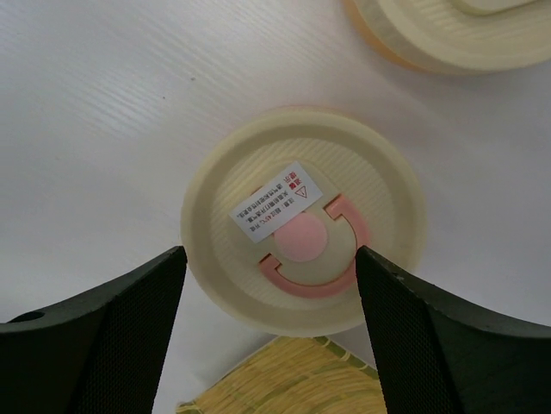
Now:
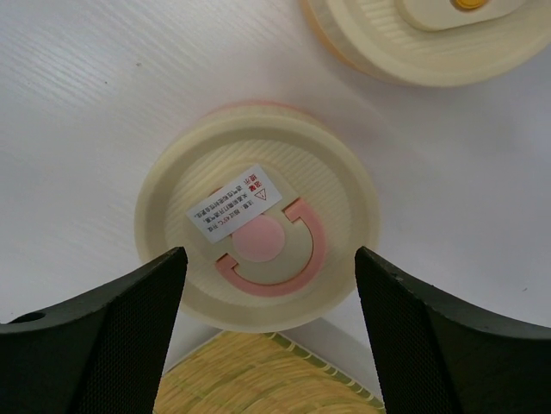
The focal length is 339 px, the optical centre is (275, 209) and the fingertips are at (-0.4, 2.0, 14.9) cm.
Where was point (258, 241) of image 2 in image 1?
[301, 240]
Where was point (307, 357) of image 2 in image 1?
[363, 368]
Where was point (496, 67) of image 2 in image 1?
out of view
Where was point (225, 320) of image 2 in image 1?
[273, 324]
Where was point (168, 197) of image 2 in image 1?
[212, 199]
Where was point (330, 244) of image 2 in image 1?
[374, 243]
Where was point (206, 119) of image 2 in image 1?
[248, 121]
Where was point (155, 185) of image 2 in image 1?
[199, 188]
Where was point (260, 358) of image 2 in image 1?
[313, 368]
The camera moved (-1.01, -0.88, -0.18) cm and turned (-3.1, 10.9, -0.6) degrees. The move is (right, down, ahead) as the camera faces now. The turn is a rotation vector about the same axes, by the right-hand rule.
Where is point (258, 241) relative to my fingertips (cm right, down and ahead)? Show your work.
In image 1: (301, 240)
Lens distortion: small
Without the rotation = (301, 240) rotated by (3.1, -10.9, 0.6) degrees = (236, 222)
Parallax in x = 236 - 258 = -22 px
Pixels from centre = 236 - 275 = -39 px
Depth = (focal length * move right - pixels from centre * move ahead) / parallax = (339 * (-1.01) - (-39) * (-0.18)) / (-22) = (-342.39 - 7.02) / (-22) = -349.41 / (-22) = 15.9 cm
Right of the camera = (x - centre x) * depth / focal length = (258 - 275) * 15.9 / 339 = -0.8 cm
Down from the camera = (y - centre y) * depth / focal length = (241 - 209) * 15.9 / 339 = 1.5 cm
Offset = (right, down, depth) - fingertips = (-0.8, 1.5, 15.9) - (-0.4, 2.0, 14.9) = (-0.4, -0.5, 1.0) cm
Is that point where the fingertips would close? maybe
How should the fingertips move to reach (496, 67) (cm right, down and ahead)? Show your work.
In image 1: out of view, so can't triangulate
Estimated depth: about 13.5 cm
Right of the camera: about 9.0 cm
Down from the camera: about -5.7 cm
Offset = (right, down, depth) - fingertips = (9.0, -5.7, 13.5) - (-0.4, 2.0, 14.9) = (9.4, -7.7, -1.4) cm
Is that point where the fingertips would close? no
